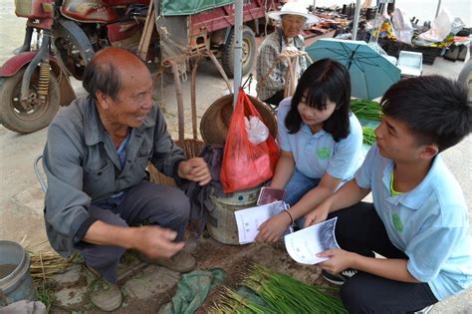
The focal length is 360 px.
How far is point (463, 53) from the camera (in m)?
6.352
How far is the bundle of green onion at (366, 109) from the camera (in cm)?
393.4
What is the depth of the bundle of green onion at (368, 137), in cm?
352.4
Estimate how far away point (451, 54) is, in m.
6.383
